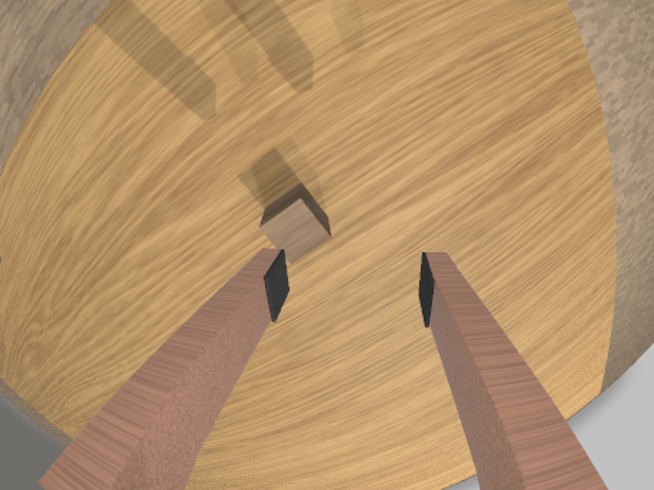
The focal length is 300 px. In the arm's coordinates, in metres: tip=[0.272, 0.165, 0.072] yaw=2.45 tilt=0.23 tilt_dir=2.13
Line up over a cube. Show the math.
Cube: at (296, 224)
Going straight down, the gripper lands at: (333, 197)
Error right in the image ~ -0.027 m
Error up in the image ~ -0.004 m
Image right, in the arm's axes = (cos(yaw), sin(yaw)) = (cos(2.45), sin(2.45)) = (-0.770, 0.638)
Image up, in the arm's axes = (-sin(yaw), cos(yaw)) = (-0.638, -0.770)
Move = error right * image right + error up * image up = -0.027 * (-0.770, 0.638) + (-0.004) * (-0.638, -0.770) = (0.023, -0.014) m
New position = tip + move = (0.272, 0.165) + (0.023, -0.014) = (0.295, 0.151) m
Distance to move = sqrt(0.023**2 + (-0.014)**2) = 0.027 m
Lined up before the move (within 0.02 m)? 0.027 >= 0.02, so no
